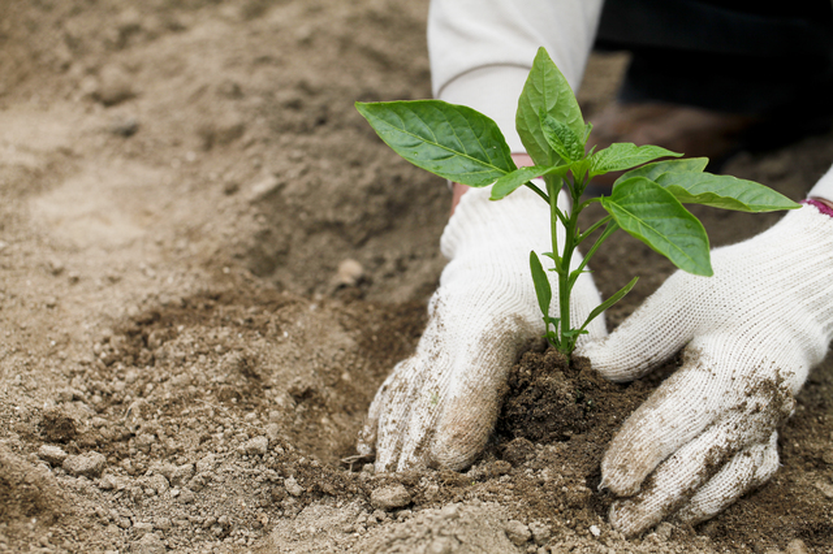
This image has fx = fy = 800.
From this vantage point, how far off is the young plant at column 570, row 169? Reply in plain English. Roughly 396 millimetres.
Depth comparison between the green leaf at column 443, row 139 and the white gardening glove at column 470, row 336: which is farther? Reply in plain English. That would be the white gardening glove.
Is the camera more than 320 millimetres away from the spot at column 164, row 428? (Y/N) Y
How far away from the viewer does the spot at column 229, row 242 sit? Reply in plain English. 650 millimetres, roughly.
